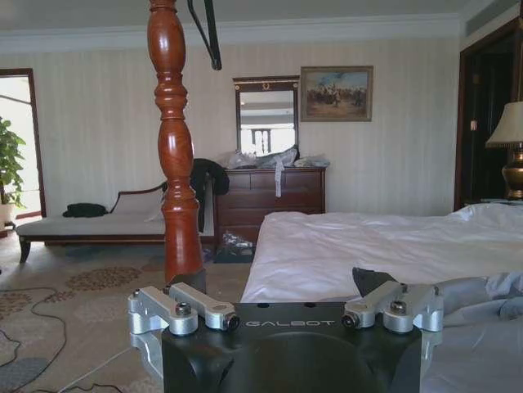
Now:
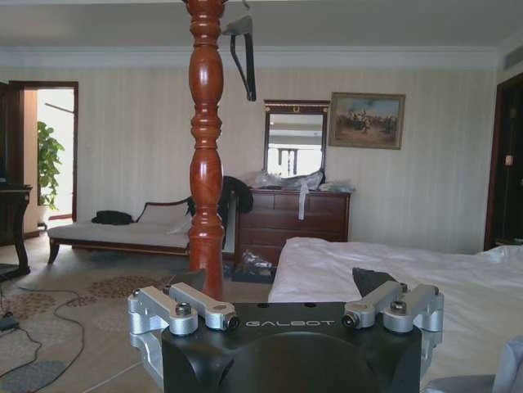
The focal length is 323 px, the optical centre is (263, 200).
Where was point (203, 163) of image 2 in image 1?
[170, 135]
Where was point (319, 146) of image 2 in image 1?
[291, 124]
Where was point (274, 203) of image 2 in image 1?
[251, 182]
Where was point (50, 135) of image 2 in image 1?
[7, 128]
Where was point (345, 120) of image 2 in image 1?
[315, 95]
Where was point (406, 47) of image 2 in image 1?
[371, 17]
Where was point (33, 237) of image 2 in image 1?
[1, 237]
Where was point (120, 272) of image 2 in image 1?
[98, 264]
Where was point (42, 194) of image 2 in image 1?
[6, 192]
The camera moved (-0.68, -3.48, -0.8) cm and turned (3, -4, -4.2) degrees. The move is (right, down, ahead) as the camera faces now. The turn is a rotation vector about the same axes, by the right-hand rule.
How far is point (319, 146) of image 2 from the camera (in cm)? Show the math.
Same point in image 1: (291, 124)
Lens distortion: small
Without the rotation = (291, 124) rotated by (-3, 4, 4.2) degrees = (318, 144)
Shift in y = 144 - 146 = -2 px, too small to triangulate
Depth by eye ≈ 370.4 cm
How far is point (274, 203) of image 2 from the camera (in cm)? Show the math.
Same point in image 1: (251, 182)
Lens distortion: small
Without the rotation = (251, 182) rotated by (-3, 4, 4.2) degrees = (274, 199)
Shift in y = 199 - 203 = -4 px, too small to triangulate
Depth by eye ≈ 334.6 cm
